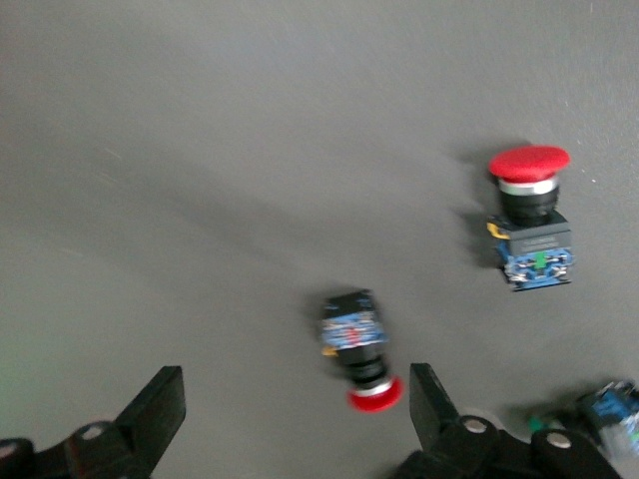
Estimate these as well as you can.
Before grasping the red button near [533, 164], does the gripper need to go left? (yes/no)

no

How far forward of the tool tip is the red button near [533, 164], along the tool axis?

Estimated 4.1 cm.

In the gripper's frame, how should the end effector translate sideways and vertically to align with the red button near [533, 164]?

It's 11.8 cm to the right and 10.0 cm up in the gripper's frame.

